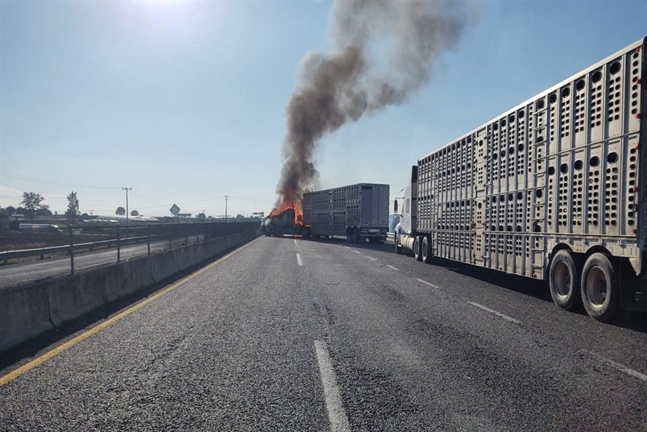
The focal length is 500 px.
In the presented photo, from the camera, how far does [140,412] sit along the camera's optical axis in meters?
4.13

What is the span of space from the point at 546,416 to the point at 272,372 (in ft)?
8.60

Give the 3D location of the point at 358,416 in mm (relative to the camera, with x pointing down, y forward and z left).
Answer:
(1628, 4055, -288)

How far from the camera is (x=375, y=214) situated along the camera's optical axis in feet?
112

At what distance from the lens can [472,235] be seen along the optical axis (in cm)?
1323

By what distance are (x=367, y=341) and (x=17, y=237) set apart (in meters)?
7.22

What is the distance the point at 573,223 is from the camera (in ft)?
28.1

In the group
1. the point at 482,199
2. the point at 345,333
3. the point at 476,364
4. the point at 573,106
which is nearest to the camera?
the point at 476,364

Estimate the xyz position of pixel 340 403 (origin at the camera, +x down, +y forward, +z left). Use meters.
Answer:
(1.63, 4.33, -0.15)

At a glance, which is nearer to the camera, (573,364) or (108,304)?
(573,364)

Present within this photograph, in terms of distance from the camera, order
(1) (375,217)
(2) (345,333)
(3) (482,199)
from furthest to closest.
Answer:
(1) (375,217)
(3) (482,199)
(2) (345,333)

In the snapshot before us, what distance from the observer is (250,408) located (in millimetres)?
4219

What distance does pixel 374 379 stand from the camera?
4977 mm

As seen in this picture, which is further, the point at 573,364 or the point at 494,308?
the point at 494,308

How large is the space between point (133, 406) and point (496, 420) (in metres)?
3.02

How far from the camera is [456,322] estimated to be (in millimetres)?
7789

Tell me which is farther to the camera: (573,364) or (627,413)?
(573,364)

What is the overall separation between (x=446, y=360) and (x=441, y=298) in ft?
15.4

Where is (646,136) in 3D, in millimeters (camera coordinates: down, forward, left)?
(-1123, 7059, -4584)

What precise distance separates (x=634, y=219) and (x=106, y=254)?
34.8 feet

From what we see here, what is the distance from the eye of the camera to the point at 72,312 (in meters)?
8.08

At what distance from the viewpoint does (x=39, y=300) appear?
7.14 meters

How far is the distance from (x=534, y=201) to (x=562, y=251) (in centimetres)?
138
